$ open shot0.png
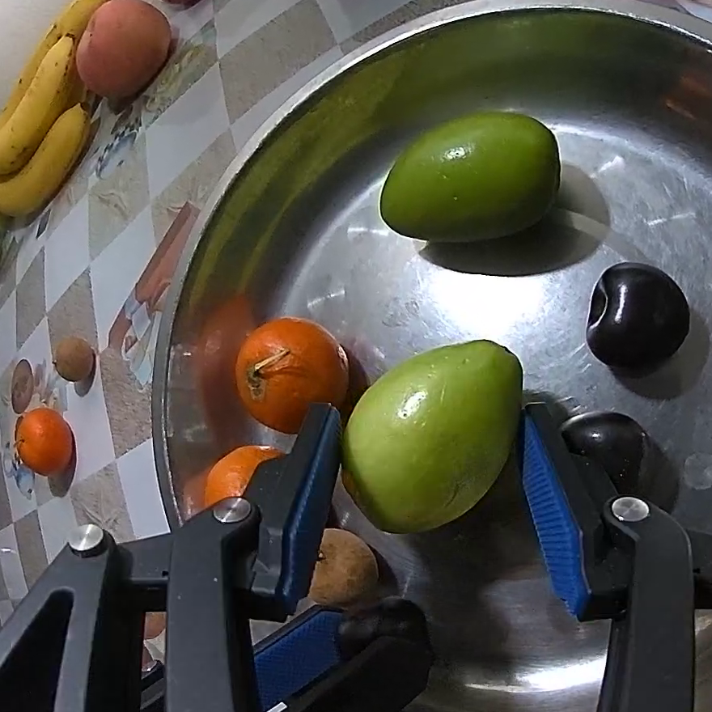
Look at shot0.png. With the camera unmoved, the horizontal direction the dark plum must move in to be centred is left.
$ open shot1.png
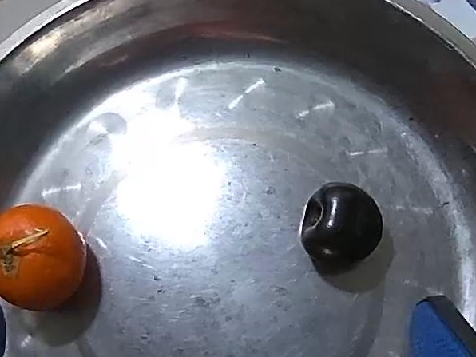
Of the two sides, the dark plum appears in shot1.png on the right.
